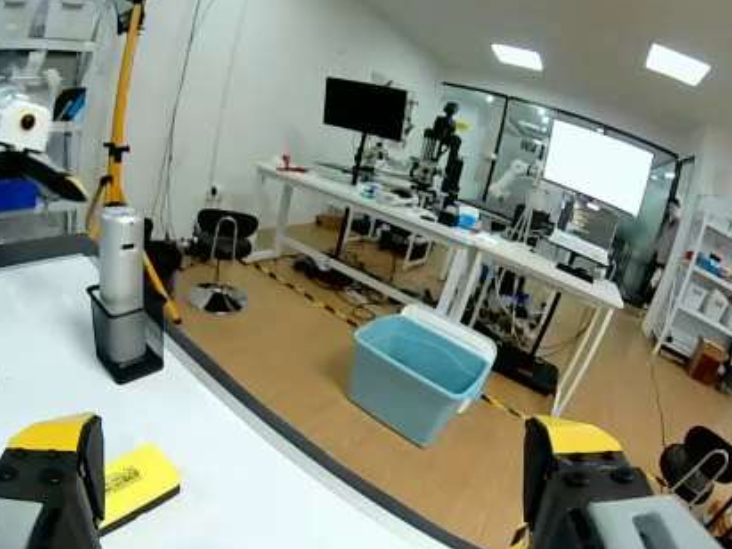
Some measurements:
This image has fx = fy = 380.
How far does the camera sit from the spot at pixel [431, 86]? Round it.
17 ft
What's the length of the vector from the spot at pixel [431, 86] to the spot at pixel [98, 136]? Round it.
16 ft
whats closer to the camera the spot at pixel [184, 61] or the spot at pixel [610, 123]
The spot at pixel [184, 61]
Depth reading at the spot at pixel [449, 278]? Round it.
6 ft
